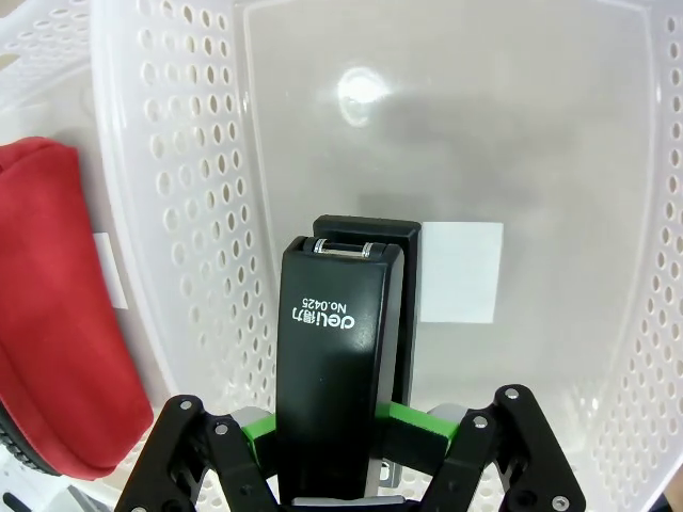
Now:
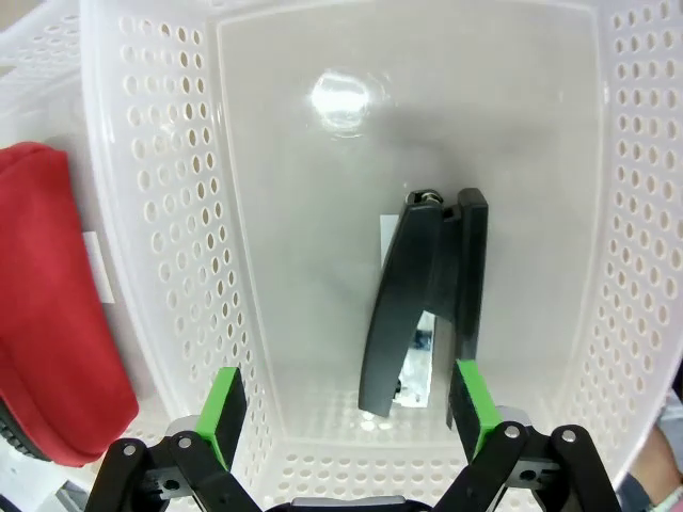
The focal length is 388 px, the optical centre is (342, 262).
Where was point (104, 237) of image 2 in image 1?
[115, 238]
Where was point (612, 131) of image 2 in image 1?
[663, 140]
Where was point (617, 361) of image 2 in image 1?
[660, 379]
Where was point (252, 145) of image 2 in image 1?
[282, 143]
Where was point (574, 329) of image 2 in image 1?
[614, 343]
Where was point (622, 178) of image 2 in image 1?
[674, 189]
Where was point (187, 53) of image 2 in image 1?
[211, 40]
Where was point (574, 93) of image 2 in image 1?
[627, 97]
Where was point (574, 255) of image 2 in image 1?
[620, 268]
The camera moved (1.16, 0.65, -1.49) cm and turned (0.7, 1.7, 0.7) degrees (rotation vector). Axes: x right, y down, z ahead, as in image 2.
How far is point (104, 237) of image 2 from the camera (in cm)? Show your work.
Same point in image 1: (115, 238)
Lens distortion: too large to triangulate
Depth by eye ~ 20.7 cm
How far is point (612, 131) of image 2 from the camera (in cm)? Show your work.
Same point in image 1: (663, 140)
Lens distortion: too large to triangulate
Depth by eye ~ 13.8 cm
